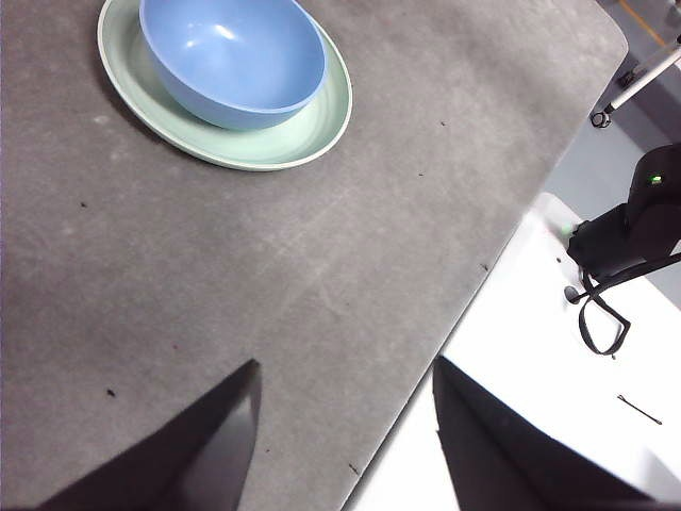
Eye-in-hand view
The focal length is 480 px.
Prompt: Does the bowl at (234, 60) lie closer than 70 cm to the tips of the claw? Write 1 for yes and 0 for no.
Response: 1

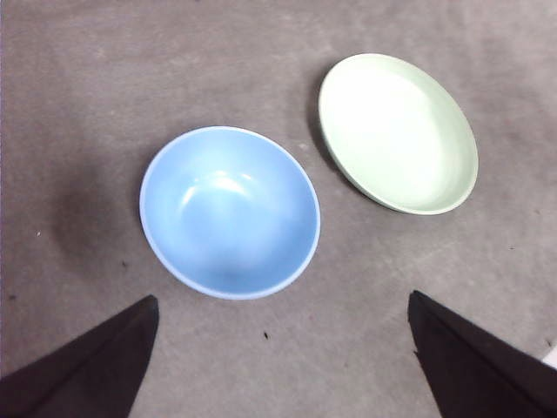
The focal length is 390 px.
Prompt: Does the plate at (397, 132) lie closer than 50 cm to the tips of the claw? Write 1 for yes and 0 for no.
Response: 1

